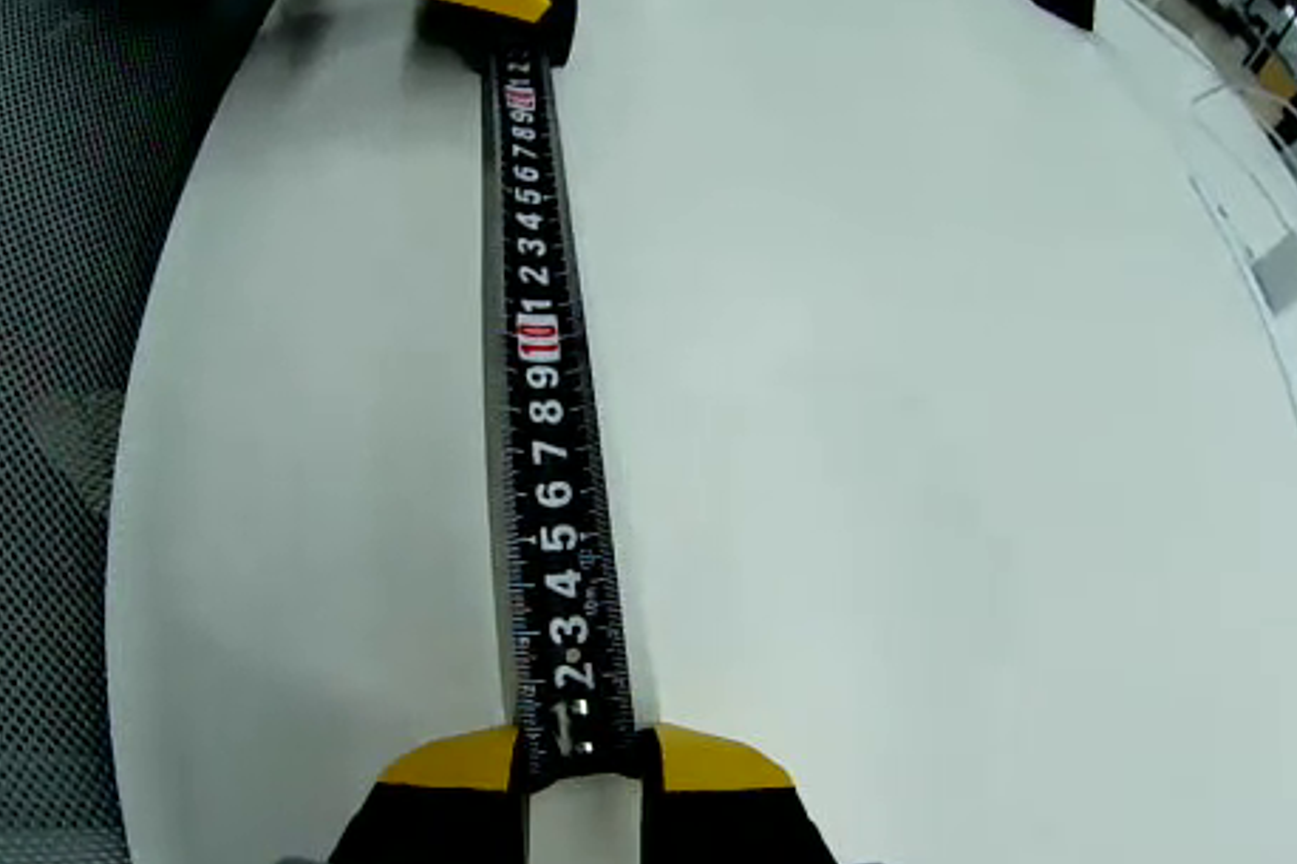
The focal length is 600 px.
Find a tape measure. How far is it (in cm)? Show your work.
Position in the image: (553, 519)
Edge pixels: (494, 422), (593, 410)
Span in pixels = √((593 - 494)² + (422 - 410)²) = 100 px
Real span ≈ 2.2 cm
Distance = focal length · real span / span in pixels = 600 · 2.2 / 100 = 13.2 cm
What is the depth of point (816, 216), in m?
0.177
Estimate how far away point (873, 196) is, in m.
0.182
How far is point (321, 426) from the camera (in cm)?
15.0
